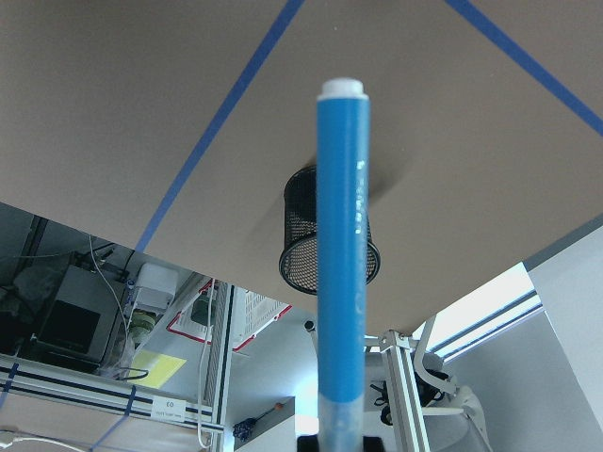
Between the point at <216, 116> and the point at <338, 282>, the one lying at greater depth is the point at <216, 116>.
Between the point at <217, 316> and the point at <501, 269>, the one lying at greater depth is the point at <217, 316>.
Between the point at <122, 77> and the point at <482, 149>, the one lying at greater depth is the point at <482, 149>.
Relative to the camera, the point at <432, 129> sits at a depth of 40.4 cm.
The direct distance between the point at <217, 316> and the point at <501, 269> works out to 92.9 cm.
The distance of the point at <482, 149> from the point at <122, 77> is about 33.4 cm.
